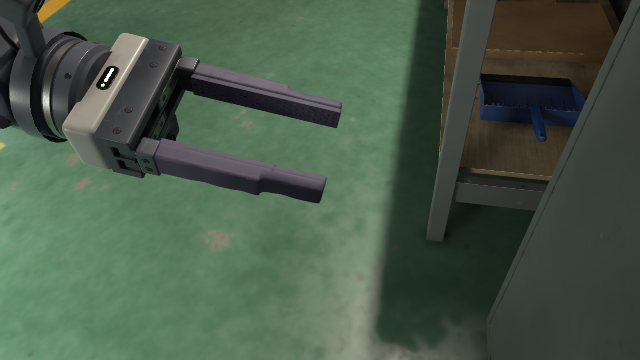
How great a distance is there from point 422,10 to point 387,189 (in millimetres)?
1169

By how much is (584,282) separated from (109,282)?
43.75 inches

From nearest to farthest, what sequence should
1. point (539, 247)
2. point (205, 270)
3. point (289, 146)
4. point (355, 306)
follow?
point (539, 247), point (355, 306), point (205, 270), point (289, 146)

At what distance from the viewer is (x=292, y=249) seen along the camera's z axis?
1.194m

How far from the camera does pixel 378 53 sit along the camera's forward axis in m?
1.845

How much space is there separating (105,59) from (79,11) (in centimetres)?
255.8

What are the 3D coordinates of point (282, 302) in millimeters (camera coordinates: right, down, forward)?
(-94, 307, 1087)

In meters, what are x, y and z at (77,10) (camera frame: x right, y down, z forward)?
(-1.330, -0.930, 2.376)

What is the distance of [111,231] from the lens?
1286 millimetres

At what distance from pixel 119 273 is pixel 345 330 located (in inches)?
25.04

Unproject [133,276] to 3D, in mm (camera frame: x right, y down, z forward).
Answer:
(-505, 261, 1173)

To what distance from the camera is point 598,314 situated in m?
0.437

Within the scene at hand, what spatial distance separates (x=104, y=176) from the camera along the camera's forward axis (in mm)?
1451

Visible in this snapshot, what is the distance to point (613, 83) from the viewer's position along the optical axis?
46.4cm

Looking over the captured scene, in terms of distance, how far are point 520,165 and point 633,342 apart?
695 millimetres

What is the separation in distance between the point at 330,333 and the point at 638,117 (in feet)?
2.614

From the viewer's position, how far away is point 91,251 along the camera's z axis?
1241 millimetres

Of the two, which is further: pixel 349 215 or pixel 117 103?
pixel 349 215

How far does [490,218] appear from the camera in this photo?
1214mm

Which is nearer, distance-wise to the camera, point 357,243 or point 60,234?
point 357,243

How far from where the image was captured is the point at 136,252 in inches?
48.30

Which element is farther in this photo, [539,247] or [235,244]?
[235,244]

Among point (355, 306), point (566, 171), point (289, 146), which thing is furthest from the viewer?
point (289, 146)
